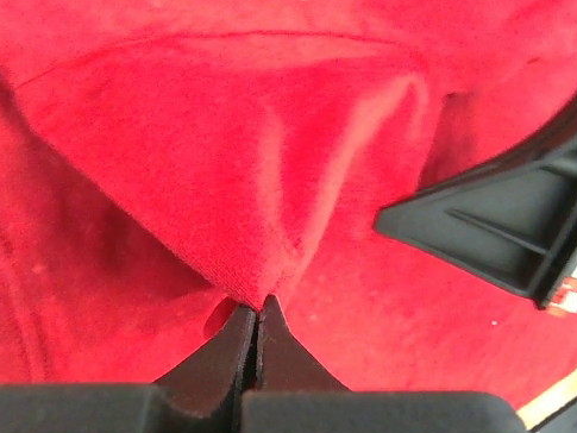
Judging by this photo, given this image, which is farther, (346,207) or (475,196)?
(346,207)

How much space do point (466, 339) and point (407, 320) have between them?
6.8cm

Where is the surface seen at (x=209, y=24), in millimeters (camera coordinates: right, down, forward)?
(-32, -78, 192)

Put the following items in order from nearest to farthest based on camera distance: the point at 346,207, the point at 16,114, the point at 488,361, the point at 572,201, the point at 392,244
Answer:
the point at 16,114 → the point at 572,201 → the point at 346,207 → the point at 392,244 → the point at 488,361

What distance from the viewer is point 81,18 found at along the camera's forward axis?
168 millimetres

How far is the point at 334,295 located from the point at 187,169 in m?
0.126

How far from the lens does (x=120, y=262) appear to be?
0.637ft

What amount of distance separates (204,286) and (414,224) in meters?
0.108

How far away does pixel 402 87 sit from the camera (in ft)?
0.761

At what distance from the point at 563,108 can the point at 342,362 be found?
0.575 feet

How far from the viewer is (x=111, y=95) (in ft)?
0.561

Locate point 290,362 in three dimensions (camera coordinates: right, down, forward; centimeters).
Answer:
(0.0, 2.8, 8.8)

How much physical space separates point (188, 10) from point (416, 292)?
20.6 centimetres

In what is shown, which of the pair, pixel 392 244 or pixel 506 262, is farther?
pixel 392 244

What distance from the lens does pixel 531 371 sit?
0.385 m

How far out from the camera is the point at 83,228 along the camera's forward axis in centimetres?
18.4

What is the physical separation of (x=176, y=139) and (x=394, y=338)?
19.2 centimetres

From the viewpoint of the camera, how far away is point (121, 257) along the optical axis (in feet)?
0.637

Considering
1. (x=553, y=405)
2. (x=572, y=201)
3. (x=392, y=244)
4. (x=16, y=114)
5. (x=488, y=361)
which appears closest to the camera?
(x=16, y=114)

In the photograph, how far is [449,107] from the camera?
273 mm

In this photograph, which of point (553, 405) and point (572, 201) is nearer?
point (572, 201)

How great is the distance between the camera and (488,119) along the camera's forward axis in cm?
29.4

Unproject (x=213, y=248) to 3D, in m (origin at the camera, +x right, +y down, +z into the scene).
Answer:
(-0.024, 0.010, 0.152)
